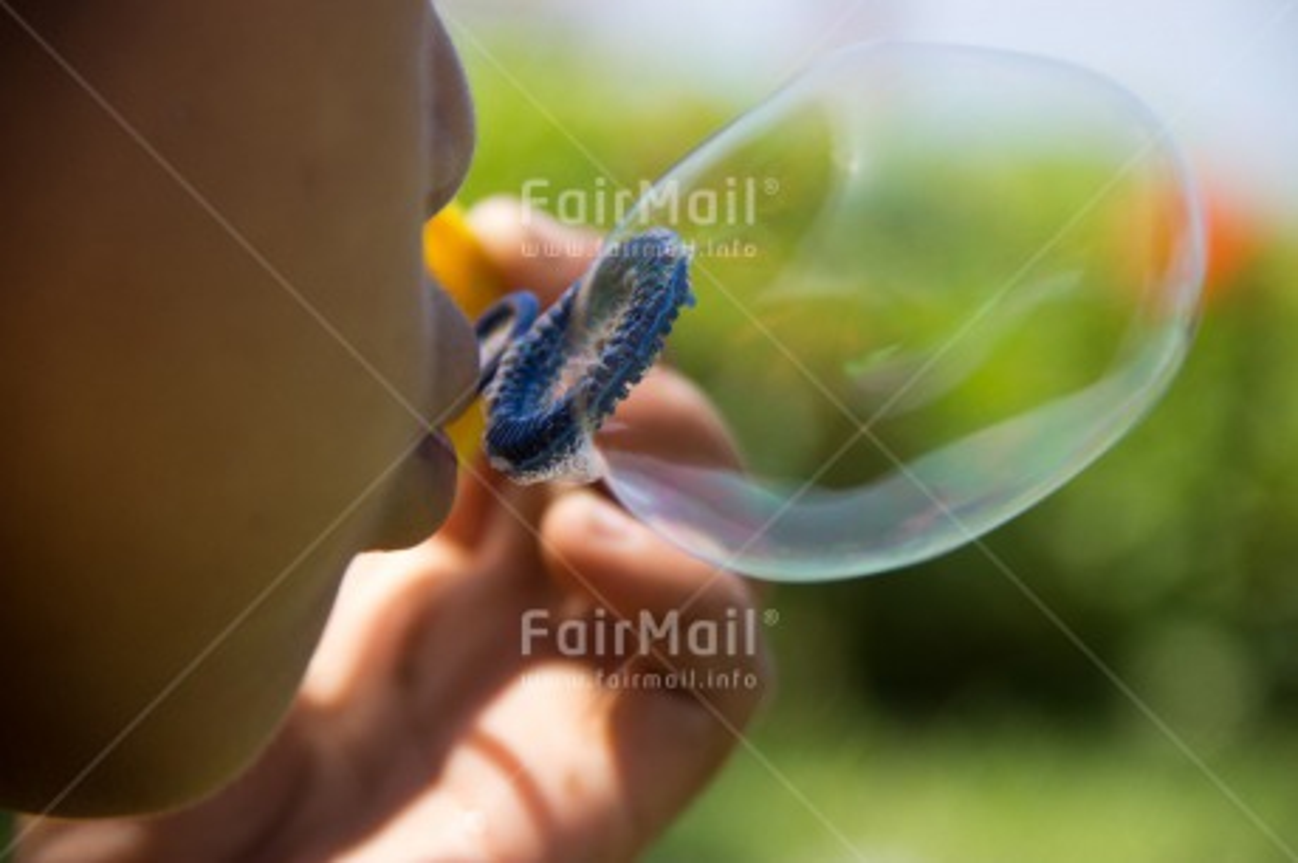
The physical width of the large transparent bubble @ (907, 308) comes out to 5.5 cm.
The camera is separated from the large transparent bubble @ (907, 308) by 32.9 cm.
